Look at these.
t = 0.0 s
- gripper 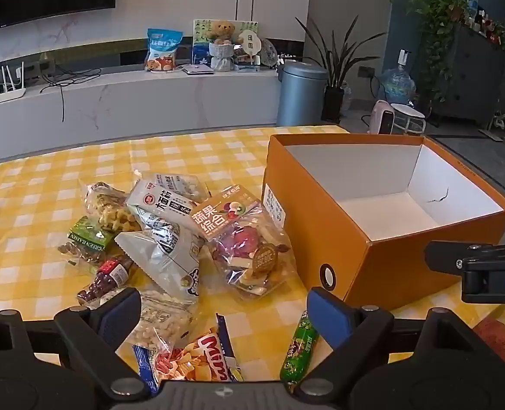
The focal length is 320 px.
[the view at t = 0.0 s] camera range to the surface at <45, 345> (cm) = 8.2
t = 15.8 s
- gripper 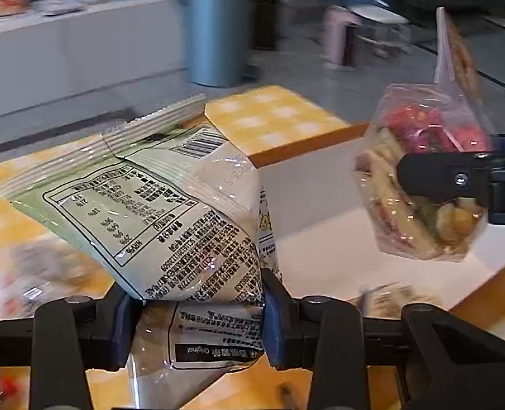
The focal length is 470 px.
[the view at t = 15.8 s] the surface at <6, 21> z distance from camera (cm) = 136.8
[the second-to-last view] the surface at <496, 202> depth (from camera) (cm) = 39.6
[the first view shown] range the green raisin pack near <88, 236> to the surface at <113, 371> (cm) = 30.8
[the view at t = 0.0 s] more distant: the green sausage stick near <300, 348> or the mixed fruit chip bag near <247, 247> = mixed fruit chip bag
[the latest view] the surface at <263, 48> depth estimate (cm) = 202.4
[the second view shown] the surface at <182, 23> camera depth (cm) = 168.7
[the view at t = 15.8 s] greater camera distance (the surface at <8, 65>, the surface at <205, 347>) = surface at <8, 65>
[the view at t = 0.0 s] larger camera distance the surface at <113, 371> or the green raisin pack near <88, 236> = green raisin pack near <88, 236>
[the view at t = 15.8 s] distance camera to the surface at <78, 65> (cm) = 153.2
